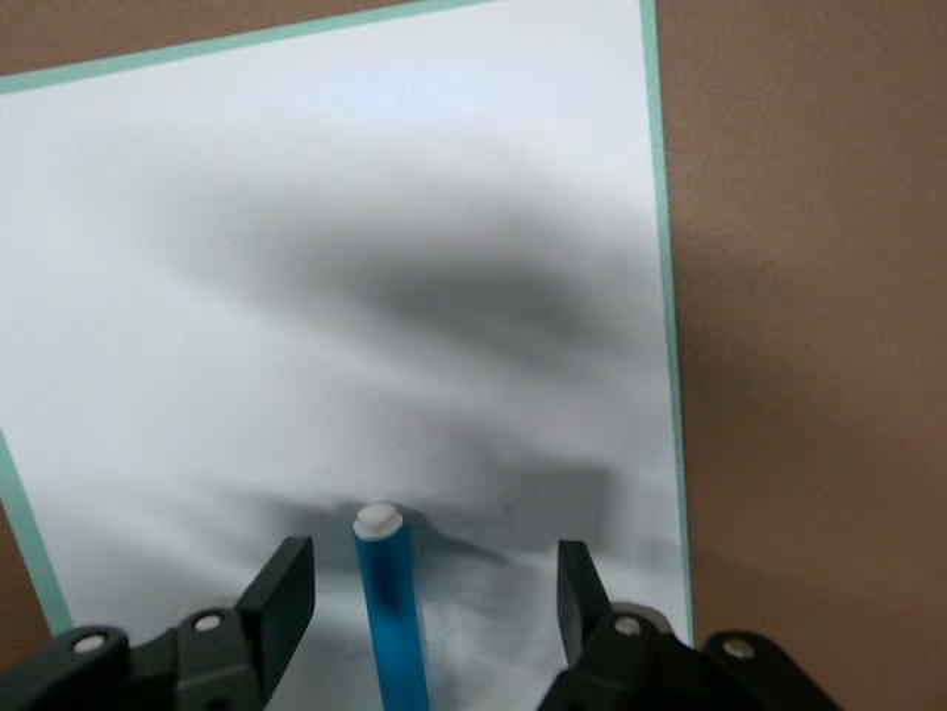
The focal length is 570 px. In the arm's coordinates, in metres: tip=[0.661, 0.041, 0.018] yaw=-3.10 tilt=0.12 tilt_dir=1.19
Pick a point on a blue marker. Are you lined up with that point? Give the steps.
Blue marker: pixel (391, 608)
Spot straight below the gripper: (445, 530)
Offset right in the image ~ -0.017 m
Offset up in the image ~ -0.019 m
Image right, in the arm's axes = (cos(yaw), sin(yaw)) = (cos(-3.10), sin(-3.10)) = (-0.999, -0.042)
Image up, in the arm's axes = (-sin(yaw), cos(yaw)) = (0.042, -0.999)
Move = offset right * image right + offset up * image up = -0.017 * (-0.999, -0.042) + (-0.019) * (0.042, -0.999) = (0.016, 0.020) m
Target = tip + move = (0.661, 0.041) + (0.016, 0.020) = (0.677, 0.061) m
Distance to move = sqrt(0.016**2 + 0.020**2) = 0.026 m
Lined up (within 0.02 m)? 0.026 >= 0.02, so no
